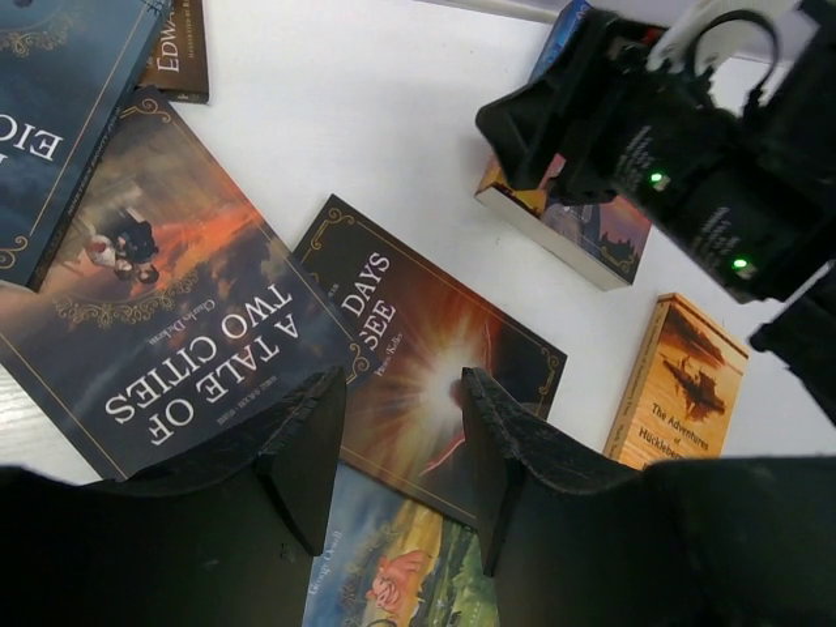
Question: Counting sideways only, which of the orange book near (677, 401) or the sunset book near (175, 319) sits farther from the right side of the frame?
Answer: the sunset book

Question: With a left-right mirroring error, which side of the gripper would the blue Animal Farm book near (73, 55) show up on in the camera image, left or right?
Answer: right

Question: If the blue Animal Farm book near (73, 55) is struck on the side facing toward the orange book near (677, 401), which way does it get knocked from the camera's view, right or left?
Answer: left

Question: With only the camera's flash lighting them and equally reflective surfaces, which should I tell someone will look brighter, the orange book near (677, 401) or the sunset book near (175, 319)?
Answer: the sunset book

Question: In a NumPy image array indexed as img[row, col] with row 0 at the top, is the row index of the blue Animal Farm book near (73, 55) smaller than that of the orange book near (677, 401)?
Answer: yes

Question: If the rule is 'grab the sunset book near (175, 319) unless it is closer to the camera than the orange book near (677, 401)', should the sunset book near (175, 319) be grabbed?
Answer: no

